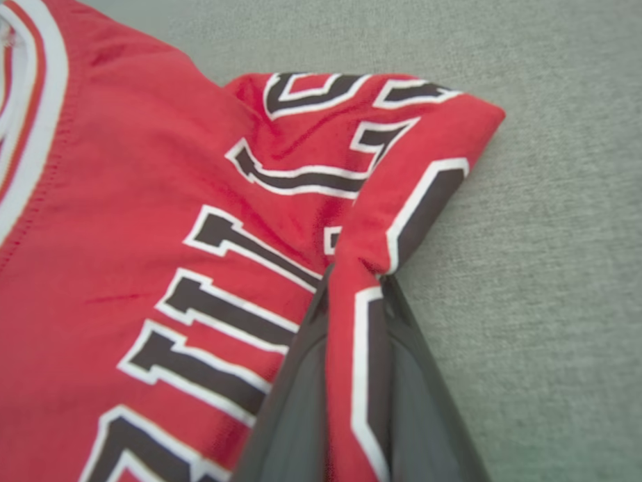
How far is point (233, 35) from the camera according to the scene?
0.193 m

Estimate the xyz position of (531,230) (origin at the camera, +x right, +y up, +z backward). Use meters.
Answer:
(0.059, 0.003, -0.092)

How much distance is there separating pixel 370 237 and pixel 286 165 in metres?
0.043

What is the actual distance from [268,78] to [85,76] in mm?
67

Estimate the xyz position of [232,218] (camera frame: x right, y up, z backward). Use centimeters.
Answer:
(-2.6, 0.7, -10.3)

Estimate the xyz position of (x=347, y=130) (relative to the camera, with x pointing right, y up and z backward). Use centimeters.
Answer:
(0.8, 3.3, -10.1)

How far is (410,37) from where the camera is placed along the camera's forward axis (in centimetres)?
14.8

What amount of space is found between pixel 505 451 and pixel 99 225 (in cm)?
12.2

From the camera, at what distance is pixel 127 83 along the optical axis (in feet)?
0.397

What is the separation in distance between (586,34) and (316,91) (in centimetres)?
11.1

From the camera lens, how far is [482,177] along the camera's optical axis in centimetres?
10.4

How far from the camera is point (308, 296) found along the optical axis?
92 mm

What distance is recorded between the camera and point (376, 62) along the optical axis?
14.6cm

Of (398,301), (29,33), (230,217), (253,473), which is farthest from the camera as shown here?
(29,33)

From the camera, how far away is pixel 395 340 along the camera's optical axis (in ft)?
0.234

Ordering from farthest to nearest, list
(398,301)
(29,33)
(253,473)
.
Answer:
1. (29,33)
2. (398,301)
3. (253,473)

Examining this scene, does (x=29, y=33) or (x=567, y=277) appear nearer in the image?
(x=567, y=277)

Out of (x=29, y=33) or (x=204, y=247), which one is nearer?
(x=204, y=247)

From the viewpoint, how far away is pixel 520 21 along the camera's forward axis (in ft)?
0.445

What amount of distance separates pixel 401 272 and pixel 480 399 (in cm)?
3.7

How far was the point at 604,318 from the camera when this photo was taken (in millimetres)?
77

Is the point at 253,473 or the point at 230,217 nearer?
the point at 253,473

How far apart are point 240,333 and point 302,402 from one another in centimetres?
3.1
